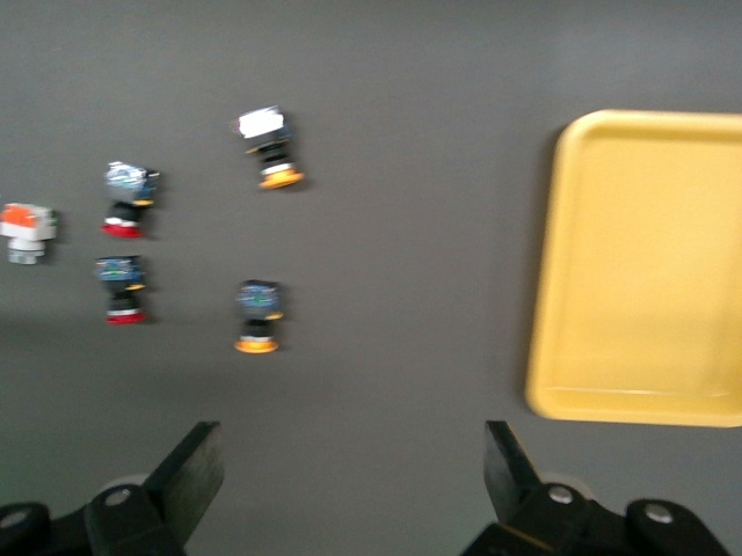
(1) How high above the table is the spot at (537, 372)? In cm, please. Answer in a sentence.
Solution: Measured up from the table, the spot at (537, 372) is at 2.2 cm.
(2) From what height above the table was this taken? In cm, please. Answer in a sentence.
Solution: The camera is 49.3 cm above the table.
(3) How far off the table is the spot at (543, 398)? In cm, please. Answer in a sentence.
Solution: The spot at (543, 398) is 2.3 cm above the table.
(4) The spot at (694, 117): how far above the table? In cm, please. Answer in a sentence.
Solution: Relative to the table, the height of the spot at (694, 117) is 1.9 cm.
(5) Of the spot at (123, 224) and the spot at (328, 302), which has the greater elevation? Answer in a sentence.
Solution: Of the spot at (123, 224) and the spot at (328, 302), the spot at (123, 224) is higher.
